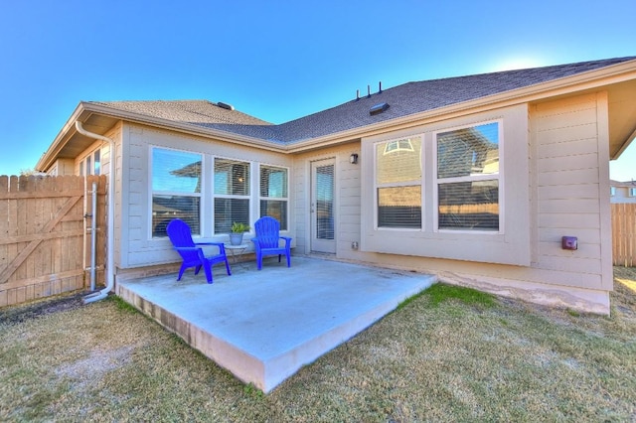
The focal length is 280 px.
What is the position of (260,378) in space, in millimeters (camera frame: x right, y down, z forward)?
(-371, 1086, 1819)

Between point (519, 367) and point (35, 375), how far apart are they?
12.0 ft

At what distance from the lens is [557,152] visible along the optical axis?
352 cm

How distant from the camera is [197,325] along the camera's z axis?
7.91ft

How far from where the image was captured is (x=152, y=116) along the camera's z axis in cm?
409

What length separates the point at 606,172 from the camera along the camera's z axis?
324cm

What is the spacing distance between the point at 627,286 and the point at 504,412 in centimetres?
496

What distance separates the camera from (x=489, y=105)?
12.0 ft

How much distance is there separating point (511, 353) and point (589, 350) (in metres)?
0.75

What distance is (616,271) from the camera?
5656 millimetres

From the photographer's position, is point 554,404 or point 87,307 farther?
point 87,307

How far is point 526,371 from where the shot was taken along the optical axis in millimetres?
2119

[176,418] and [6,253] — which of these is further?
[6,253]

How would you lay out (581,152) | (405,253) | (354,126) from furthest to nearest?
(354,126)
(405,253)
(581,152)

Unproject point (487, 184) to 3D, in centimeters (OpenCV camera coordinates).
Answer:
(225, -36, 373)

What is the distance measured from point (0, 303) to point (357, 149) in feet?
18.3

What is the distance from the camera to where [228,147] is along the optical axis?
5117 millimetres

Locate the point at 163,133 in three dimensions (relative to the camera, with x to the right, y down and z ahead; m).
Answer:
(-2.41, -1.22, 4.38)

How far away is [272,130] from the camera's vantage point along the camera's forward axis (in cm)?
732

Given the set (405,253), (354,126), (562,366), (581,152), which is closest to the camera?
(562,366)

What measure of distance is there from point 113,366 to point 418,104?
5427mm

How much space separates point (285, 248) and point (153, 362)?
2.91m

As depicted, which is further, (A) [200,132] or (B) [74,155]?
(B) [74,155]
